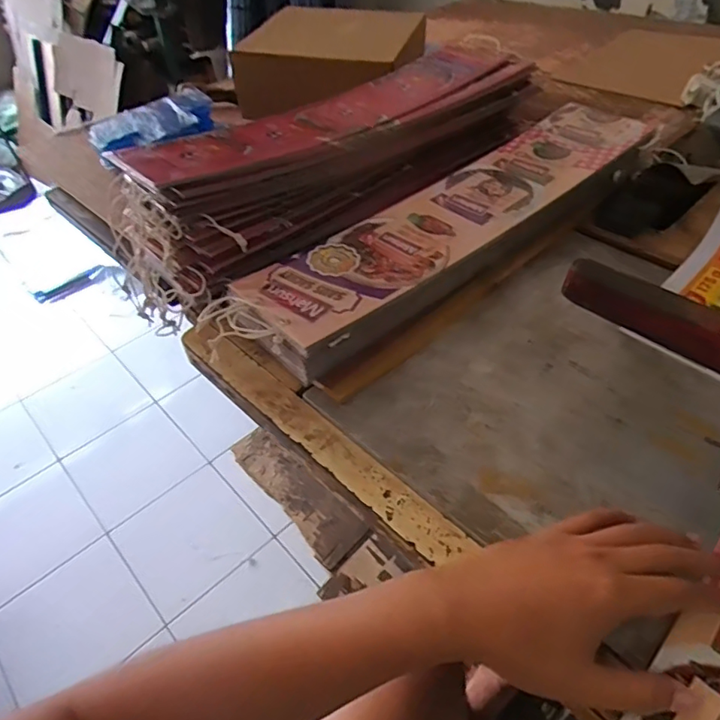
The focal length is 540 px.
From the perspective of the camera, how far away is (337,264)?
0.54 meters

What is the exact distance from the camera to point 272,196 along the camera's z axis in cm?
58.5

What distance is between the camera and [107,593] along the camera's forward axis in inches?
56.32

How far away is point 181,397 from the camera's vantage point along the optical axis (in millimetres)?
1788

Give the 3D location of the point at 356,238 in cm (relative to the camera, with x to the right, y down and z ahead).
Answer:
(-0.4, -13.1, 58.1)

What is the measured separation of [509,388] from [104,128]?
29.08 inches

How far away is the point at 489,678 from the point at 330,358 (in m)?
0.89

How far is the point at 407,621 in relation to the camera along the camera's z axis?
12.95 inches

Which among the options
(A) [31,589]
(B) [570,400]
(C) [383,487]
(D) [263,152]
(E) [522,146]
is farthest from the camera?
(A) [31,589]

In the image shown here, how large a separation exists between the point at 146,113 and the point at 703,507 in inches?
34.10

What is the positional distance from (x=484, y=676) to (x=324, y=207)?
0.97m

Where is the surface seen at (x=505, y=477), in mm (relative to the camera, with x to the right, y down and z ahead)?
(114, 92, 425)

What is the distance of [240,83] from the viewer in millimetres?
863

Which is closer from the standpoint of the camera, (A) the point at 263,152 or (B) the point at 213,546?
(A) the point at 263,152

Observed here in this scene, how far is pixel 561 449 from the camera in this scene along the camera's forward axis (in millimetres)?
443

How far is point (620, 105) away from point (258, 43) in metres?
0.60

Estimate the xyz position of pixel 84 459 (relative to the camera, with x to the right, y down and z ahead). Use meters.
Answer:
(-0.835, 0.302, 1.637)

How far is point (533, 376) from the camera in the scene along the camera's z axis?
1.629ft

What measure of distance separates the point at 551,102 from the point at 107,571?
1.49 metres

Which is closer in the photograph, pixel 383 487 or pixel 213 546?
pixel 383 487

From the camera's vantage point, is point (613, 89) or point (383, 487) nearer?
point (383, 487)

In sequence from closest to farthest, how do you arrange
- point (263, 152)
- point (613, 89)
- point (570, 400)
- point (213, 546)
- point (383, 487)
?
point (383, 487), point (570, 400), point (263, 152), point (613, 89), point (213, 546)

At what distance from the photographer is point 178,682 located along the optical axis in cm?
33.6
